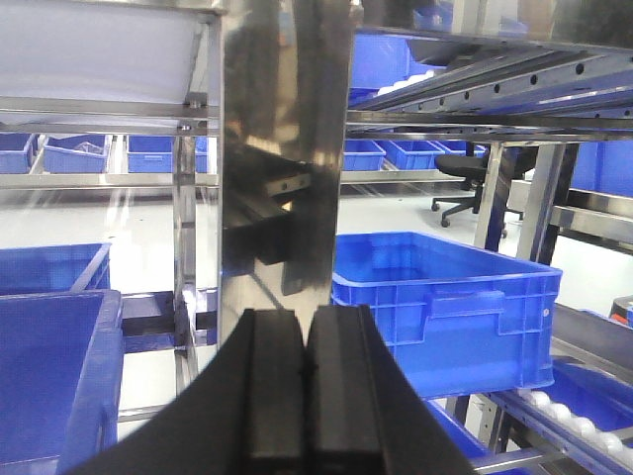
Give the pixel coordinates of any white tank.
I can't find the white tank in this picture.
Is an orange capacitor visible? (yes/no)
No
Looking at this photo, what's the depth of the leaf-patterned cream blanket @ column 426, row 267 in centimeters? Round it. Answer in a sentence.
I can't answer that: there isn't a leaf-patterned cream blanket in the photo.
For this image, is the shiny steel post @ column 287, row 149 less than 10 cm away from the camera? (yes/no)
No
